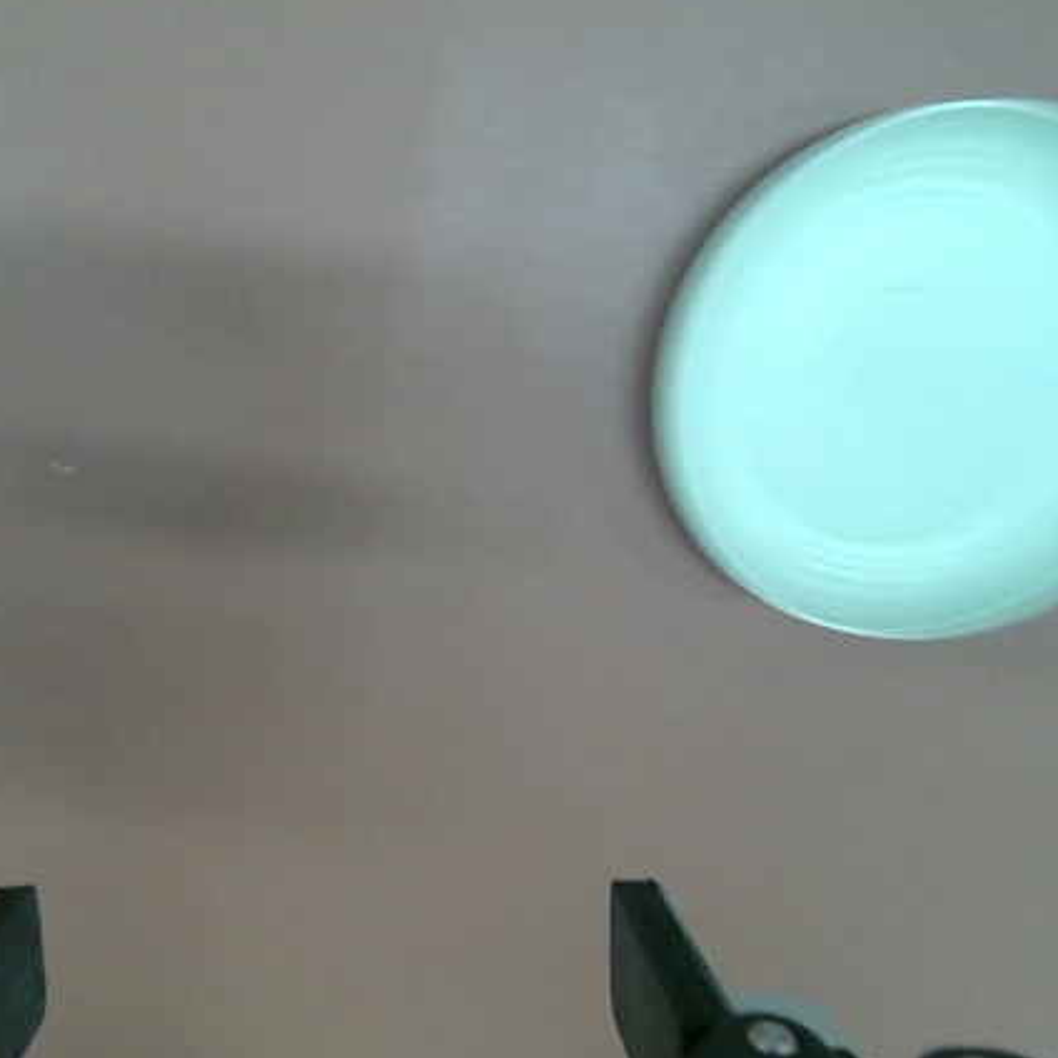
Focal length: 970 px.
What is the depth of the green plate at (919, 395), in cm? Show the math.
Physical size: about 22.7 cm
Edges: (918, 108), (918, 637)
Size in pixels = 637 - 108 = 529 px
Distance from the camera = focal length * physical size / size in pixels = 970 * 22.7 / 529 = 41.6 cm
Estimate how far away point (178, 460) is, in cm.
46.0
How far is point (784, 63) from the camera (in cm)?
39.2
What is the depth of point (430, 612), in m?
0.473
